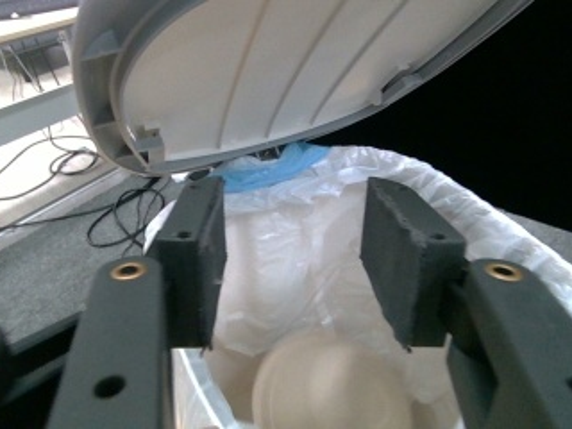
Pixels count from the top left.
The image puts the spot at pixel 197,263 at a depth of 8.0 centimetres.
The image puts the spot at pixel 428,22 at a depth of 17.9 centimetres.
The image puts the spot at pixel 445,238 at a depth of 8.2 centimetres.
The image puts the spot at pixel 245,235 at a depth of 25.3 centimetres.
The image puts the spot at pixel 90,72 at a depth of 10.9 centimetres.
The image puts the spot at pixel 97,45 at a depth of 10.2 centimetres.
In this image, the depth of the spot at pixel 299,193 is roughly 25.7 centimetres.
